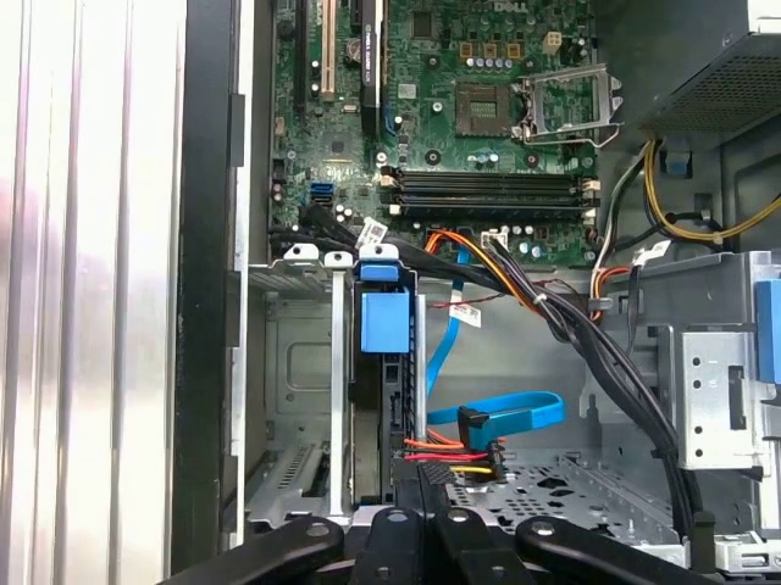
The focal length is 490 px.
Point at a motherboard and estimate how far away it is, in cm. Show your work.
Position in the image: (403, 104)
Endpoints: (273, 133), (570, 133)
Apparent span = 570 - 273 = 297 px
True span ≈ 22.1 cm
Distance from the camera = focal length · true span / apparent span = 490 · 22.1 / 297 = 36.5 cm
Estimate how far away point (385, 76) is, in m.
0.302
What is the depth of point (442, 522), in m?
0.122
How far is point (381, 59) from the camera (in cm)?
29.6
